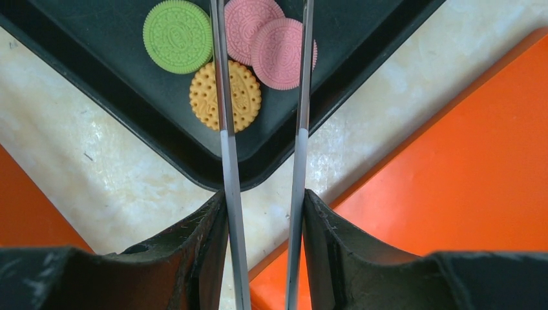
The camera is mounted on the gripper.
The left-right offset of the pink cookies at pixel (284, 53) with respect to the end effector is 11 mm right.
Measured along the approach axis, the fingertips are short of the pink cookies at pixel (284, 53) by 88 mm.
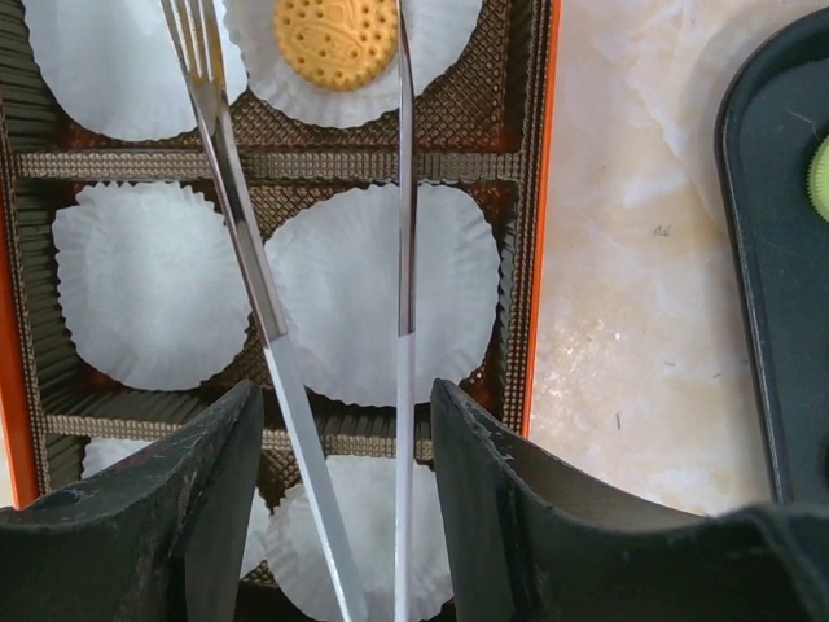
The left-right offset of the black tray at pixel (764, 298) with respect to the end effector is 166 mm right.
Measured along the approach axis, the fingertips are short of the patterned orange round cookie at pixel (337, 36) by 135 mm.
